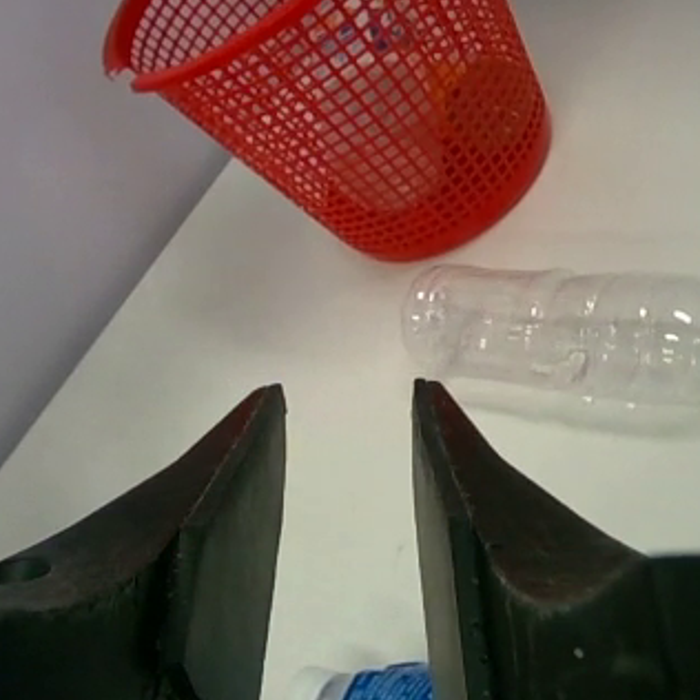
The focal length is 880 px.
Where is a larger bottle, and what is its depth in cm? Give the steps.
Pixel: (632, 337)
Opposite edges: (608, 398), (615, 276)
Size in the image = √((615 − 608)² + (398 − 276)²) = 122 px
Real size ≈ 6.6 cm
Depth = focal length × real size / size in the image = 880 × 6.6 / 122 = 47.6 cm
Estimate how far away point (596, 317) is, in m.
0.466
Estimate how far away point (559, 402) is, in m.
0.466
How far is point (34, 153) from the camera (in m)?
0.747
